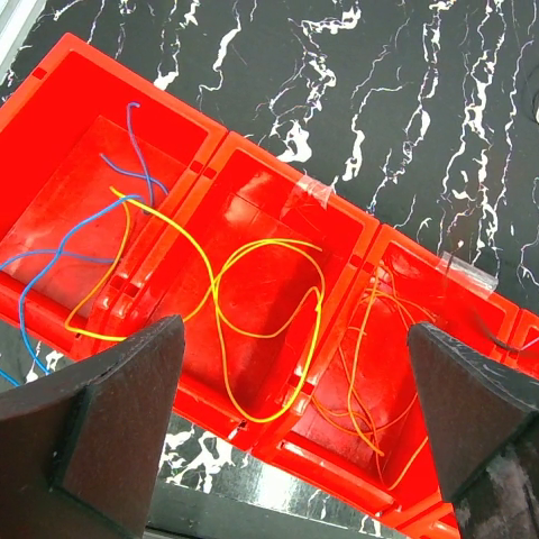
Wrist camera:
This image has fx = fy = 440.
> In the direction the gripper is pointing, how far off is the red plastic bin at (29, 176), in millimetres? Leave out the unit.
168
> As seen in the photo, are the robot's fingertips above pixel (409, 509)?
yes
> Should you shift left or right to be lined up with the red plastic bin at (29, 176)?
left
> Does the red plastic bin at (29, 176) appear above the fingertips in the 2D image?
yes
